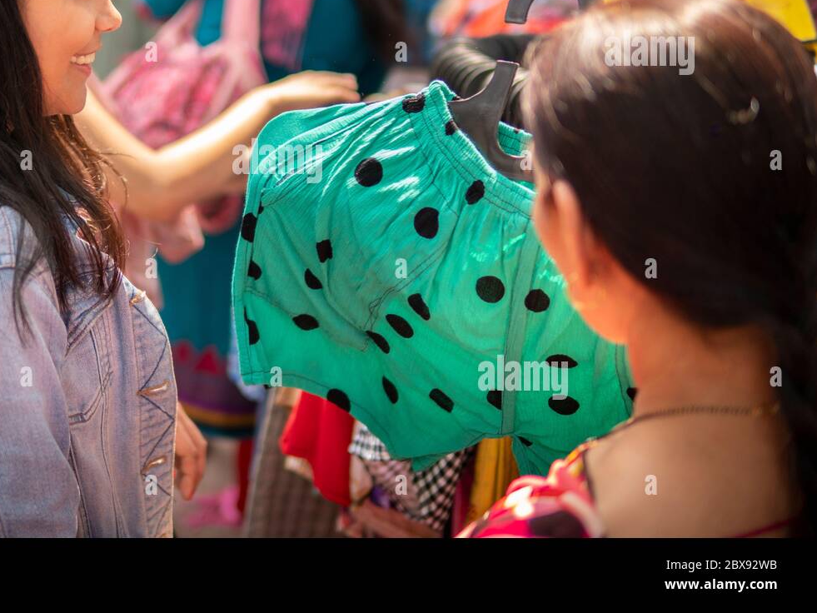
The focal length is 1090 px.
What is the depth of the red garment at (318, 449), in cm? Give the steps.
Edges: (300, 392), (346, 507)
True size ≈ 20.9 cm
Size in the image = sqrt((346 - 300)^2 + (507 - 392)^2) = 124 px
Depth = focal length * true size / size in the image = 1090 * 20.9 / 124 = 183.7 cm
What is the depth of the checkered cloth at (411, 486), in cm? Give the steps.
Edges: (349, 448), (463, 476)
True size ≈ 18.7 cm
Size in the image = sqrt((463 - 349)^2 + (476 - 448)^2) = 117 px
Depth = focal length * true size / size in the image = 1090 * 18.7 / 117 = 174.2 cm
